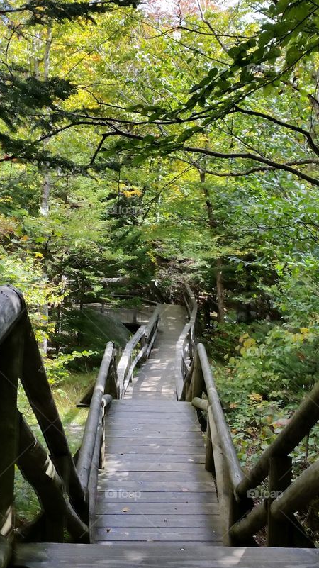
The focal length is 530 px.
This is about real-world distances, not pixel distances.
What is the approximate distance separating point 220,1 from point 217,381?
8059 mm

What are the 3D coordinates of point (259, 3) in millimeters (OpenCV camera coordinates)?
(1210, -3395, 6621)

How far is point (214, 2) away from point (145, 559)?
8618 mm

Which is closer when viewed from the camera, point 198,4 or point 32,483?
point 32,483

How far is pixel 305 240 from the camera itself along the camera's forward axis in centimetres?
699

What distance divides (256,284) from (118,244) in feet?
15.6

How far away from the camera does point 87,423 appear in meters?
4.80

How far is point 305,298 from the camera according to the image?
8839 millimetres

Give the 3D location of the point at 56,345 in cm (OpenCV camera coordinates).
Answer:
(-329, 198, 1693)

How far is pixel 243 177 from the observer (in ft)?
25.3

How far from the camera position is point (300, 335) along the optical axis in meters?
8.47

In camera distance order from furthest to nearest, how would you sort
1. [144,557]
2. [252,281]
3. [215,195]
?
[252,281] > [215,195] > [144,557]

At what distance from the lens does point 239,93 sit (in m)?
3.39

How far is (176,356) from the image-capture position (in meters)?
12.5

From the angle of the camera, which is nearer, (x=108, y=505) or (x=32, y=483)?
(x=32, y=483)

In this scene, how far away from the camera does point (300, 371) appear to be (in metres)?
8.69

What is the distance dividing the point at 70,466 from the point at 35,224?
29.1 feet

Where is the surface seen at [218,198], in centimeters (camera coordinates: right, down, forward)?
(138, -197, 1249)

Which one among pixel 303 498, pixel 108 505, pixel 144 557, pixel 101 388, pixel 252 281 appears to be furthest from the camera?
pixel 252 281

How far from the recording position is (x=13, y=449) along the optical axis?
6.66ft

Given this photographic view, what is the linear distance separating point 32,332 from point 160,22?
8750 mm

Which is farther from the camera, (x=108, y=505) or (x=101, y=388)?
(x=101, y=388)

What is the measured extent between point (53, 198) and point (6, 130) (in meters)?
4.60
